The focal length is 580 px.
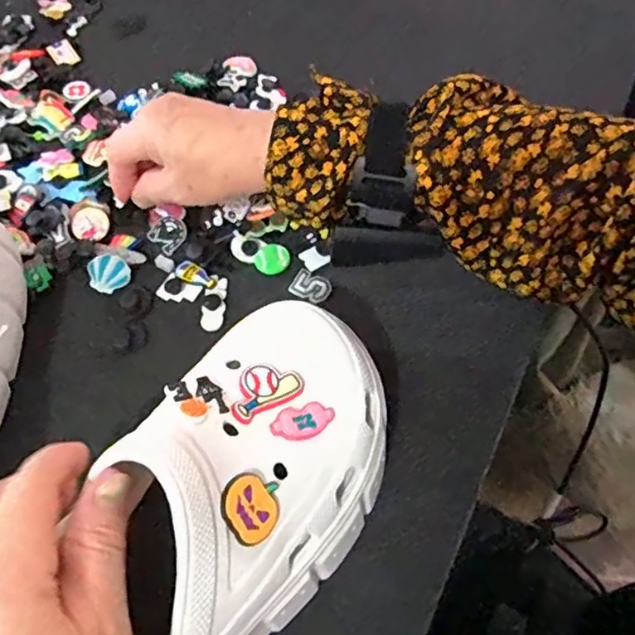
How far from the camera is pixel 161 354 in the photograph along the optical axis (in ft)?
1.22

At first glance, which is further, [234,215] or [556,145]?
[234,215]

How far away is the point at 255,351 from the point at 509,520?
41.7 cm

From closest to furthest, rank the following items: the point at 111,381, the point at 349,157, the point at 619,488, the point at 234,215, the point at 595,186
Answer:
the point at 595,186, the point at 349,157, the point at 111,381, the point at 234,215, the point at 619,488

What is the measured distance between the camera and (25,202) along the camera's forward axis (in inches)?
16.13

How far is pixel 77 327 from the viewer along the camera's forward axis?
0.37 meters

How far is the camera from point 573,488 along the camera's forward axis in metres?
0.89

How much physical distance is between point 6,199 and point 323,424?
0.979ft

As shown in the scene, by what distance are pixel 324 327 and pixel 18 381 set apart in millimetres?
194

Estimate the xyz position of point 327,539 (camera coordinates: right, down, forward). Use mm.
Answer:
(4, 99, 267)

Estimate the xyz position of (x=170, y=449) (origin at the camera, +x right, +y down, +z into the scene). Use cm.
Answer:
(-5.5, 5.0, 22.2)

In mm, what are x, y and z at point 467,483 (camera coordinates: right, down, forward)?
(237, 263, 945)

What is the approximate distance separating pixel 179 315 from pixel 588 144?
256 mm

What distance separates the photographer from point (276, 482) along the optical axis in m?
0.25

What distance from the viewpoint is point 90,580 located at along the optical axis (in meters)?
0.20

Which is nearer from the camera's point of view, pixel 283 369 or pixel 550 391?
pixel 283 369

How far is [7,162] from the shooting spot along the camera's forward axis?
43.2 cm

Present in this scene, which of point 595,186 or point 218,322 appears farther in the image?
point 218,322

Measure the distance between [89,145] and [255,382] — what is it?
27.2 cm

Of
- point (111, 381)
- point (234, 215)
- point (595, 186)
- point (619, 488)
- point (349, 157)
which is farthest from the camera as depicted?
point (619, 488)

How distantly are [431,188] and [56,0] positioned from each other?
1.462 feet

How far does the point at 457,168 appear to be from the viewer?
0.30 metres

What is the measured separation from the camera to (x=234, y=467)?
244mm
